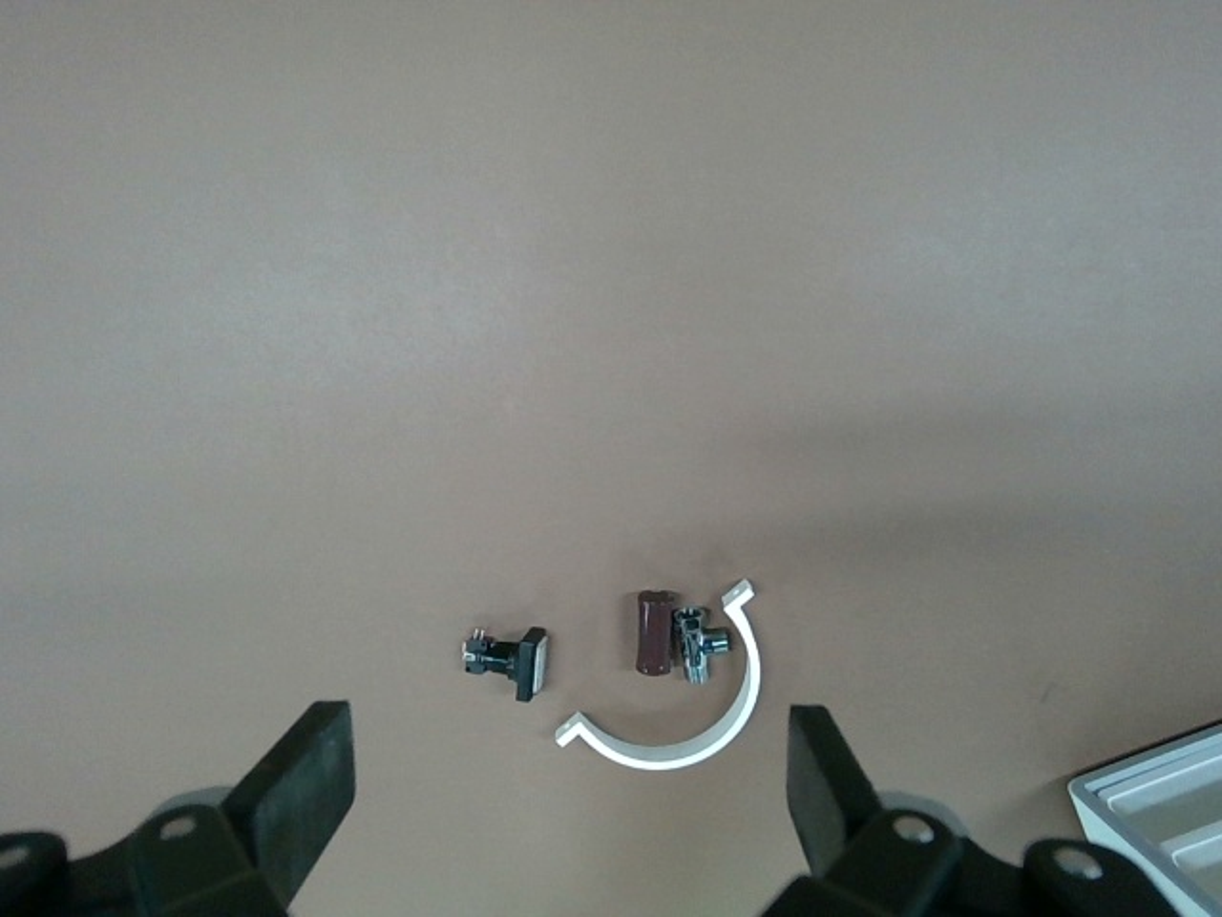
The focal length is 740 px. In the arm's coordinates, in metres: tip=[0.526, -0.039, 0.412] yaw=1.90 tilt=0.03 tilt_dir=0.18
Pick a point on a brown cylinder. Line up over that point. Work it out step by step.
Brown cylinder: at (655, 606)
Spot straight below the gripper: (606, 485)
Offset right in the image ≈ 0.037 m
Offset up in the image ≈ -0.091 m
Image right, in the arm's axes = (cos(yaw), sin(yaw)) = (cos(1.90), sin(1.90)) = (-0.323, 0.946)
Image up, in the arm's axes = (-sin(yaw), cos(yaw)) = (-0.946, -0.323)
Move = offset right * image right + offset up * image up = 0.037 * (-0.323, 0.946) + (-0.091) * (-0.946, -0.323) = (0.074, 0.064) m
Goal = tip + move = (0.526, -0.039) + (0.074, 0.064) = (0.600, 0.025) m
Distance to move = sqrt(0.074^2 + 0.064^2) = 0.098 m
Already lined up (within 0.02 m)? 0.098 >= 0.02, so no
